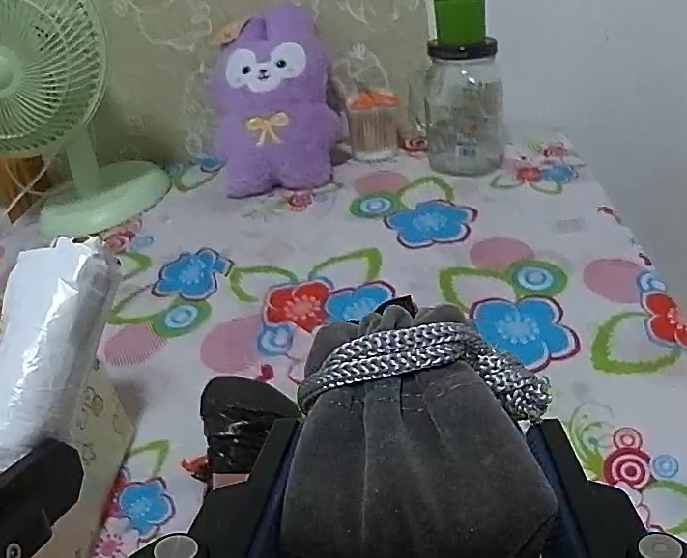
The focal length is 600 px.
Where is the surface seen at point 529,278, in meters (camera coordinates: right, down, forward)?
(0.144, 0.000, 0.446)

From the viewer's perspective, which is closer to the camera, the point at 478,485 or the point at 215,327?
the point at 478,485

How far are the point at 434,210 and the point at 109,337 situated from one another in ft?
1.033

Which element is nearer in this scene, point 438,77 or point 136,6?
point 438,77

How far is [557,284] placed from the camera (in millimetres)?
435

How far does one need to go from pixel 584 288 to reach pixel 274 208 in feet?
1.065

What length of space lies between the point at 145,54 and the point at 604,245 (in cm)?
59.4

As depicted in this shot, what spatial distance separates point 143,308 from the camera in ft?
1.604

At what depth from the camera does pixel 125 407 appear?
15.23 inches

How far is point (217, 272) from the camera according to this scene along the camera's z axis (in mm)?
517

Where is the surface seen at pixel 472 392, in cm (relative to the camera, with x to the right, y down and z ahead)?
(2.3, 2.0, 10.3)

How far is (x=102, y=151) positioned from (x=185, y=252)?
337mm

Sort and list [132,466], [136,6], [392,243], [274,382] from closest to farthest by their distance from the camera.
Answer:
[132,466]
[274,382]
[392,243]
[136,6]

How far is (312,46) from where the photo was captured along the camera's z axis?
2.088 ft

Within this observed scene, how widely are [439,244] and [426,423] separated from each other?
41.6 centimetres

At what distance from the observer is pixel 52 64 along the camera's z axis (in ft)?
1.645

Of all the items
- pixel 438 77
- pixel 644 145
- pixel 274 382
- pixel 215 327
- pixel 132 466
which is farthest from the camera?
pixel 644 145

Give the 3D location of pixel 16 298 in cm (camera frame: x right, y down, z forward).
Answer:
(-9.3, 0.5, 15.0)

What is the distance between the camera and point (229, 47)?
642 mm

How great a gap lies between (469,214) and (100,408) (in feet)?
1.197

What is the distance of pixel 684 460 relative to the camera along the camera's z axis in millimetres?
279

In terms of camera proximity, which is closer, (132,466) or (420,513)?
(420,513)

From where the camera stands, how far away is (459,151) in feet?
1.956
